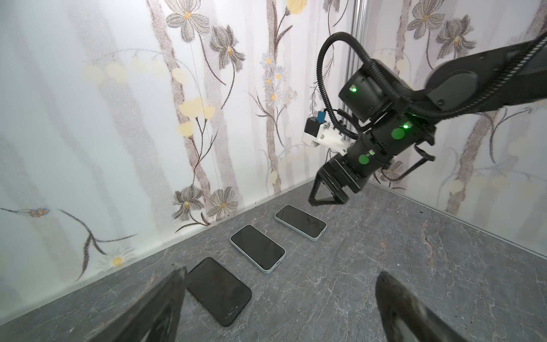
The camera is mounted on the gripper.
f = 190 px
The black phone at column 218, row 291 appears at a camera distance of 39.1 cm.
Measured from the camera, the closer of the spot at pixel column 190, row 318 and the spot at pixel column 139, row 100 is the spot at pixel column 190, row 318.
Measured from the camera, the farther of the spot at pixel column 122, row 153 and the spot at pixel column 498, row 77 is the spot at pixel column 122, row 153.
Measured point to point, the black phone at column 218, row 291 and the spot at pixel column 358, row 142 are 38.1 cm apart.
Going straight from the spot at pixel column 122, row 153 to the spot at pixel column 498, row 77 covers 62.6 cm.
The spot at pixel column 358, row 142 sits 30.6 cm from the camera.
